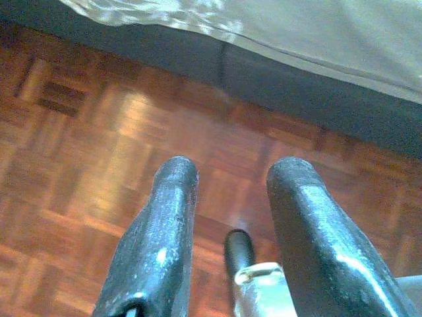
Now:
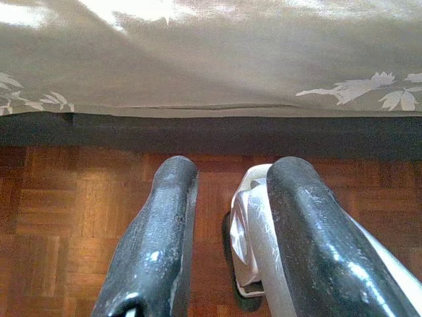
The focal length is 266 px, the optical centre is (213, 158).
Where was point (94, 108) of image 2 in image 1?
[252, 44]
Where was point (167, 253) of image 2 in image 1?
on the gripper
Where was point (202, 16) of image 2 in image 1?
out of view
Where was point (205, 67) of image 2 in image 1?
[372, 34]
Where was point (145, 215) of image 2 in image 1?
on the gripper
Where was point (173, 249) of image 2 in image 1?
on the gripper
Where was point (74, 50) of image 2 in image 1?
out of view
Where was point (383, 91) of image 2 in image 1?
out of view
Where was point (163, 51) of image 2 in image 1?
[350, 14]
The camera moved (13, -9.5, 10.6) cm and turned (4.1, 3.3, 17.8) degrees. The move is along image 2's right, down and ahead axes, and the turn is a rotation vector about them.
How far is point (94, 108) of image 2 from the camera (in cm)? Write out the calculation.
In image 1: (252, 44)
Lens distortion: small
With the camera's turn undone = (252, 44) rotated by (-4.1, -3.3, -17.8) degrees = (203, 62)
Shift in x = 203 - 94 = 109 px
Pixels from centre = 203 - 213 = -10 px
Depth = (focal length × move right - pixels from centre × move ahead) / shift = (266 × 13 - (-10) × 10.6) / 109 = (3458 - (-106)) / 109 = 3564 / 109 = 32.7 cm
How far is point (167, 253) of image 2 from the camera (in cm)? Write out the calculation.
In image 1: it moves with the camera, so can't triangulate
Depth by eye ≈ 5.5 cm
